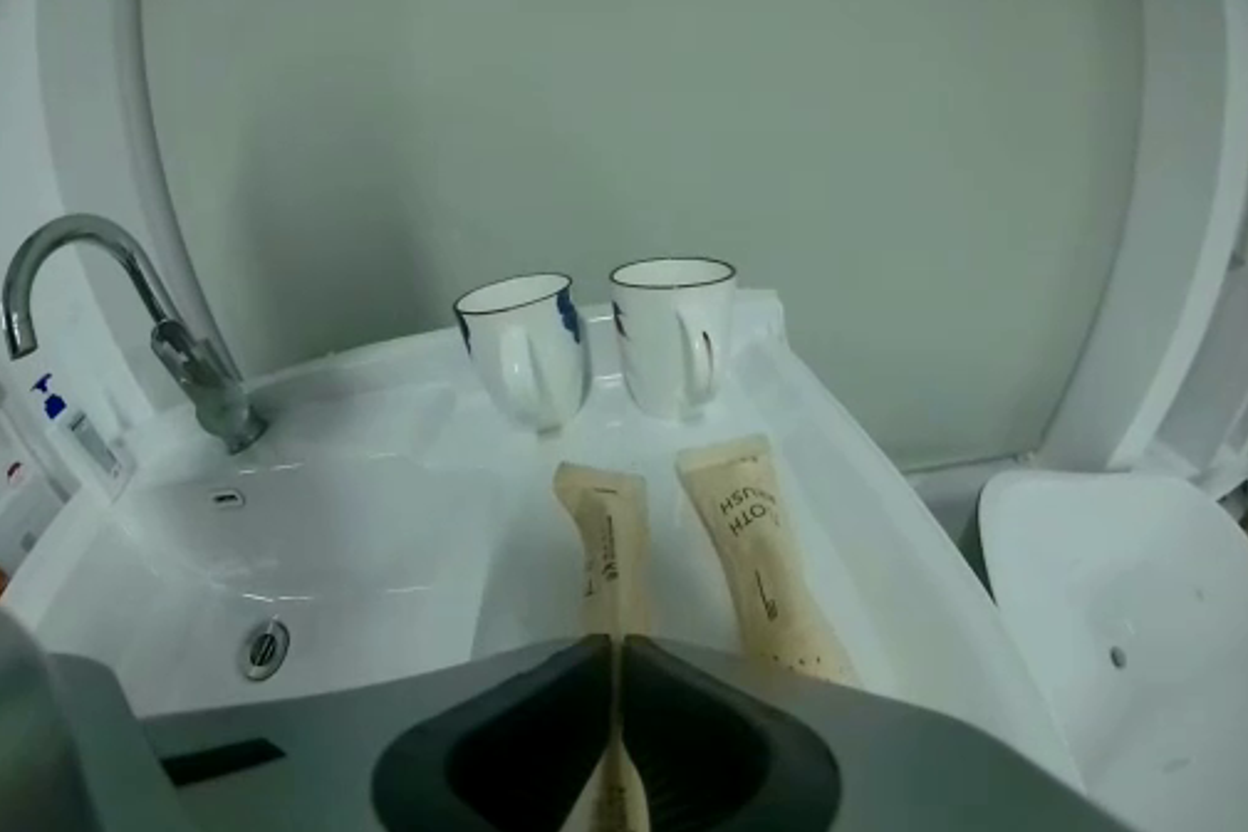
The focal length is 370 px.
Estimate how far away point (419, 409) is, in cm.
28.5
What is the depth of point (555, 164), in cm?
32.3
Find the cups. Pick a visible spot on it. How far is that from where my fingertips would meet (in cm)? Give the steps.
Where the fingertips would meet: pixel (604, 627), depth ~ 10.7 cm
Cups: pixel (677, 330), depth ~ 20.2 cm
Forward = object depth - fingertip depth = 20.2 - 10.7 = 9.5 cm
Right of the fingertips ~ 3.5 cm
Down from the fingertips ~ -12.0 cm
Distance = sqrt(forward**2 + right**2 + down**2) = sqrt(9.5**2 + 3.5**2 + (-12.0)**2) = 15.7 cm
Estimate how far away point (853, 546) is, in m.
0.151
